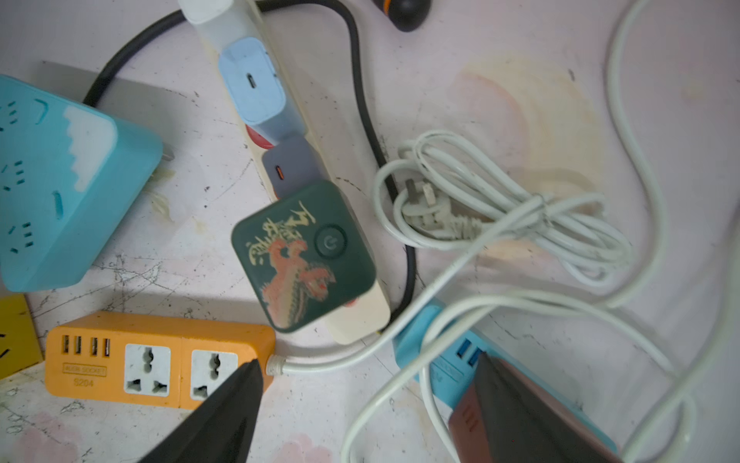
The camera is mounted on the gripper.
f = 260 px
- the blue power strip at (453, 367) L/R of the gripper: Right.
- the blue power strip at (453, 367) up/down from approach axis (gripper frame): Down 7.3 centimeters.
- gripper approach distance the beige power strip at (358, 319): 7.4 centimeters.
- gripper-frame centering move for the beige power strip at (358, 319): Left 0.7 centimeters, down 4.8 centimeters.
